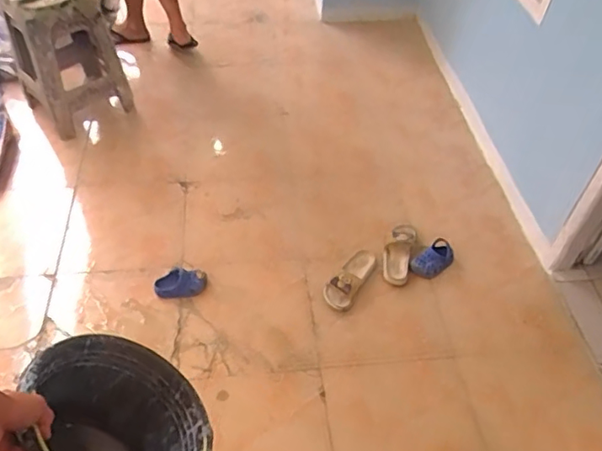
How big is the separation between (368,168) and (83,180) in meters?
1.115

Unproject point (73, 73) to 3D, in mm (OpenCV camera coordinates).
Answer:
(-1047, -700, 2489)

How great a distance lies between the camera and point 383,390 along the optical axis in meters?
1.507

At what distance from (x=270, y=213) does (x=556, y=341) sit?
3.325ft

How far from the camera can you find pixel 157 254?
5.922 ft

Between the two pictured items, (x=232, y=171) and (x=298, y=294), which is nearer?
(x=298, y=294)

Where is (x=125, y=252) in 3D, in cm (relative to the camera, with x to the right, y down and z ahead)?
(-60.3, 9.1, 186.1)

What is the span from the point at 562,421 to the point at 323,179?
110.9 centimetres

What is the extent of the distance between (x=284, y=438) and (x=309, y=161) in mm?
1098

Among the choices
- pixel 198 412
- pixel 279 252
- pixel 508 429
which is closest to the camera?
pixel 198 412

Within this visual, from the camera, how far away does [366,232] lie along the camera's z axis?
1.882 meters

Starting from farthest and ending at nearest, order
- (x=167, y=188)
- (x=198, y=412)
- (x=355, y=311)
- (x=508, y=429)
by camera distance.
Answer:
(x=167, y=188)
(x=355, y=311)
(x=508, y=429)
(x=198, y=412)

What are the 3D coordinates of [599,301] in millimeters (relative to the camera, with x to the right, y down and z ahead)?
(930, 238, 1687)

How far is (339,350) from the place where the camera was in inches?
62.21

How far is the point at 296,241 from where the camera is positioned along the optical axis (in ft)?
6.180

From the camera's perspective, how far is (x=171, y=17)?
264.3 centimetres

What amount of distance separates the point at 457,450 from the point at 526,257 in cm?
71.0

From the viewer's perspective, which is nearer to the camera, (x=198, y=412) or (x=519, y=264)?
(x=198, y=412)

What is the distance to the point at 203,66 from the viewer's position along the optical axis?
2.645 m

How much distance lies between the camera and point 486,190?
2016mm

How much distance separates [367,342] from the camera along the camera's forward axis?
160.3 cm

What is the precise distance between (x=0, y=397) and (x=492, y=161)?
1.909 m
